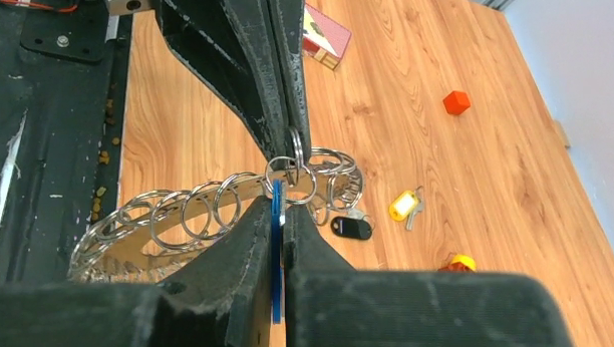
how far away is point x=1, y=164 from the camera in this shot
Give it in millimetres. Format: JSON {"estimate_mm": 329}
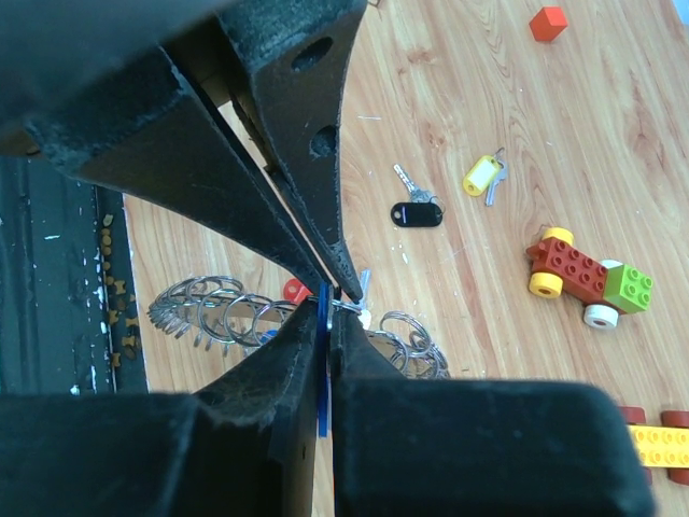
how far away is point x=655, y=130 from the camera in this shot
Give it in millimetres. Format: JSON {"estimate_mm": 533}
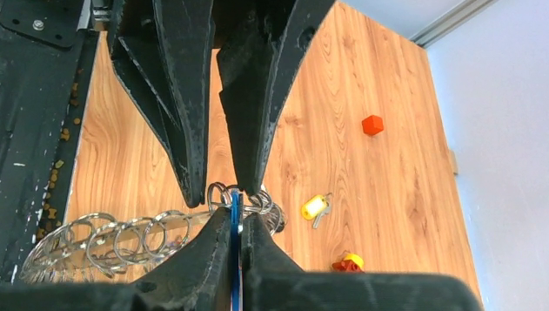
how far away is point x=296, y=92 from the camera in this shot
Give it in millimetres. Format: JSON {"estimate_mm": 593}
